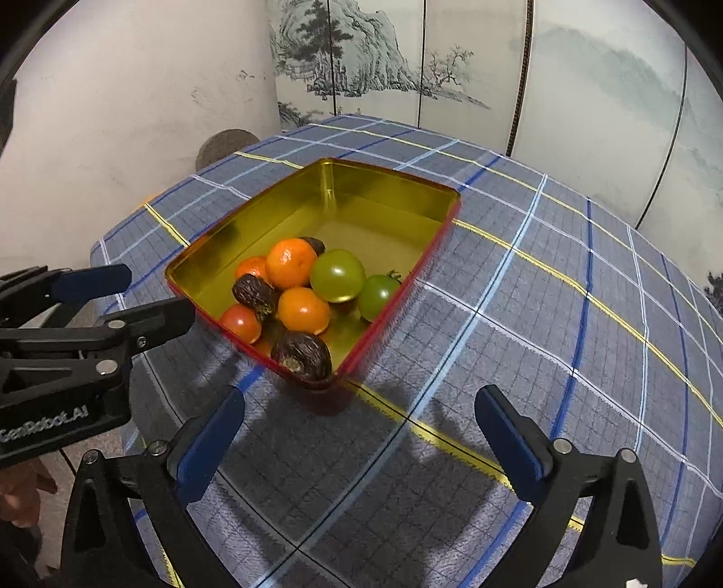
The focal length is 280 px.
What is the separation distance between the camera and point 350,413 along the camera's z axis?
0.563 feet

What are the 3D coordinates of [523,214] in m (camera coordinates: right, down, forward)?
(0.231, -0.129, 0.323)

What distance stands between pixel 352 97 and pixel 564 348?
56.37 inches

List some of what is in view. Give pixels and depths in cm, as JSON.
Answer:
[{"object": "gold rectangular metal tin", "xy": [253, 212], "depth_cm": 25.8}, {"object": "larger green round fruit", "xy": [338, 275], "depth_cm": 18.2}]

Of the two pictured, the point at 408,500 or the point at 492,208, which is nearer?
the point at 408,500

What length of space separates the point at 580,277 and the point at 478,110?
0.81 meters

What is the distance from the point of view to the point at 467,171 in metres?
0.40

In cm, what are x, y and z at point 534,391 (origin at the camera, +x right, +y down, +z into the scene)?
(13.3, 6.3, 17.2)

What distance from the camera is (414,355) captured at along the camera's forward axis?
19.8 centimetres

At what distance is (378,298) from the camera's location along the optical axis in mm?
189

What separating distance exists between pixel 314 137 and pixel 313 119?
1127 millimetres

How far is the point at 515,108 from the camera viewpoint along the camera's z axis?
587mm

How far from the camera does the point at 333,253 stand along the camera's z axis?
18.8 centimetres

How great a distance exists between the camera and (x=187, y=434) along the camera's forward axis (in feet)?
0.22

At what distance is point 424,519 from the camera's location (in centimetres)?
12.5

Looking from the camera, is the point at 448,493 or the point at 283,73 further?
the point at 283,73

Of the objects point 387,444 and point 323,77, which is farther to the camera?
point 323,77

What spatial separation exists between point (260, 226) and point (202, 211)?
0.14m
